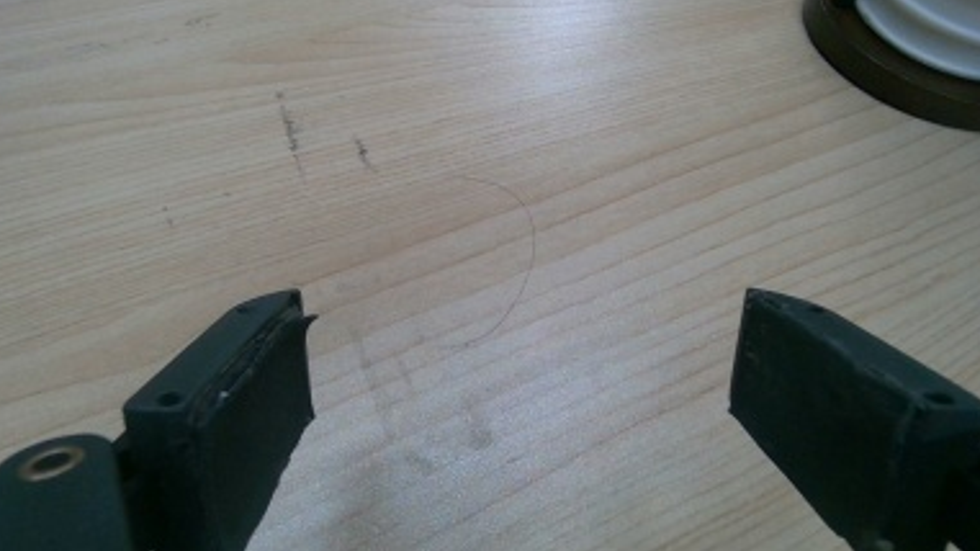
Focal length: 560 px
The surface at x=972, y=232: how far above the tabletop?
Its height is 0.0 in.
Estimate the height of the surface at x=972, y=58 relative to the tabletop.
Its height is 0.7 in.
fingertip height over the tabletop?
The drop is 1.4 in.
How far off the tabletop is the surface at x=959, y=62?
It's 0.6 in up.
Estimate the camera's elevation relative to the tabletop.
It's 5.4 in up.
